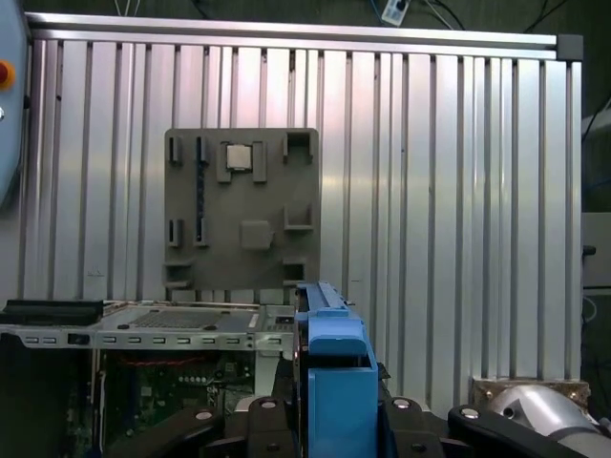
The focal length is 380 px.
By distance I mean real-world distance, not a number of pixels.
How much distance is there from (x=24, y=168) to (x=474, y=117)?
62.8 centimetres

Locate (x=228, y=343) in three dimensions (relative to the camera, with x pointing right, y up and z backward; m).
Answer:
(-0.068, -0.100, -0.344)

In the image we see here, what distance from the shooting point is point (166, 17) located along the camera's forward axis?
1382 mm

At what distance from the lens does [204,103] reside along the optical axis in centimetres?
52.2

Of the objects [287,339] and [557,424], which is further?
[557,424]

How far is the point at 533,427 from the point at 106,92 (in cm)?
70.0

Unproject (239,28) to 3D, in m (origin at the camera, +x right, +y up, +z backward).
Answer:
(-0.089, 0.286, -0.524)

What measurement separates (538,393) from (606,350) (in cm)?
119.6

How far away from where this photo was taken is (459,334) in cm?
52.5

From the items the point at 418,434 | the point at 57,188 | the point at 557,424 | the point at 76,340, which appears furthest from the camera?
the point at 57,188

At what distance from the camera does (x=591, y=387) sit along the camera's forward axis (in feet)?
4.409

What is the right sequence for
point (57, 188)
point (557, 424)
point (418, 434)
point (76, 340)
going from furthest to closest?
point (57, 188), point (557, 424), point (76, 340), point (418, 434)

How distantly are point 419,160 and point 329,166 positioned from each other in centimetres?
12.7

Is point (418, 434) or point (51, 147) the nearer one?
point (418, 434)

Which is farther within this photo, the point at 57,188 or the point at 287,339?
the point at 57,188

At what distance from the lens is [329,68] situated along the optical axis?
1.735ft

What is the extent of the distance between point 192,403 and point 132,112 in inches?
15.75

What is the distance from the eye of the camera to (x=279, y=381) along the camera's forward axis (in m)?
0.138

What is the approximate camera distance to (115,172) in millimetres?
515

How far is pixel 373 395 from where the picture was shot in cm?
11.5

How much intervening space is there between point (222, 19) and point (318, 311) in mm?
1520

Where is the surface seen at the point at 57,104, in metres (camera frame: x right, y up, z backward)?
(-0.338, 0.178, -0.516)

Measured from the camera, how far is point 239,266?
20.08 inches
